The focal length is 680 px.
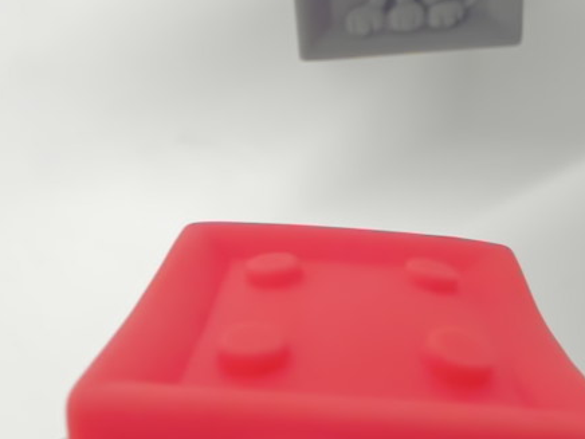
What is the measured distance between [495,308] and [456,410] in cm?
2.5

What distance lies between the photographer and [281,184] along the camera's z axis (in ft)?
0.755

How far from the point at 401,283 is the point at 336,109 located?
0.136m

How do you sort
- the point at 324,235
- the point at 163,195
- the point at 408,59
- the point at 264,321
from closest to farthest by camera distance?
the point at 264,321, the point at 324,235, the point at 408,59, the point at 163,195

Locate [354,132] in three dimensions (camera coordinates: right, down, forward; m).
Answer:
(0.021, -0.029, 0.222)

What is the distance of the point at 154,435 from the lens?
0.222 feet

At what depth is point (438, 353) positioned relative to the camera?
0.236 feet

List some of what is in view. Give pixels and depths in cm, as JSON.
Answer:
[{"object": "red cube", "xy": [346, 392], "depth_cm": 6.8}]

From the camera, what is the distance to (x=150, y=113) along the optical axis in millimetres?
227

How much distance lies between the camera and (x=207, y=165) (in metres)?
0.230

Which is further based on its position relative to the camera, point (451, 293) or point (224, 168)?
point (224, 168)

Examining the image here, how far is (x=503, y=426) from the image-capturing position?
0.065 m

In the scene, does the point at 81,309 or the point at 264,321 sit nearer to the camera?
the point at 264,321

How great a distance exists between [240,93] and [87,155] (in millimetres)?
56

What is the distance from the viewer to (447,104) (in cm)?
21.7

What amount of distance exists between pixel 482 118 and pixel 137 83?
0.368 feet

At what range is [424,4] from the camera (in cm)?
16.1

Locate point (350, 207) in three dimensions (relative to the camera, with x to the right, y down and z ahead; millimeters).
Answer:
(20, -4, 230)
